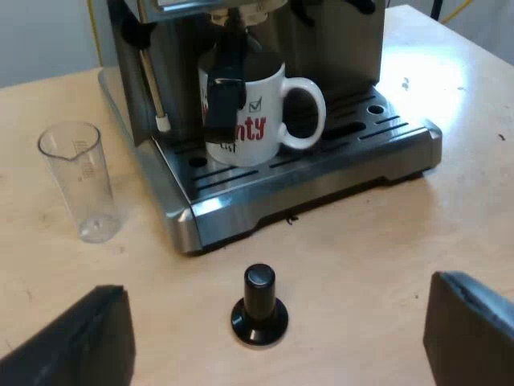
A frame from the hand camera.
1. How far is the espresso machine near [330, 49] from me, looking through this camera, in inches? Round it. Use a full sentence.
The camera is separated from the espresso machine near [330, 49] by 22 inches.
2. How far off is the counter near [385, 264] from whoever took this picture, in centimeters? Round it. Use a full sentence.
Measured from the camera, the counter near [385, 264] is 48 centimeters away.
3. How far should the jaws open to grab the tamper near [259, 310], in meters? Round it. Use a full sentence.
The tamper near [259, 310] is approximately 0.04 meters in width.
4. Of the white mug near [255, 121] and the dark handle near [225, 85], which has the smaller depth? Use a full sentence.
Between the white mug near [255, 121] and the dark handle near [225, 85], the lens is nearest to the dark handle.
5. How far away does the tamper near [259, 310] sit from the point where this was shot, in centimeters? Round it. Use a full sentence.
The estimated depth of the tamper near [259, 310] from the camera is 39 centimeters.
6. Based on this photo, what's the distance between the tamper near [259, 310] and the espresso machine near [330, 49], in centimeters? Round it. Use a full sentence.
Measured in 3D, the distance from the tamper near [259, 310] to the espresso machine near [330, 49] is 32 centimeters.
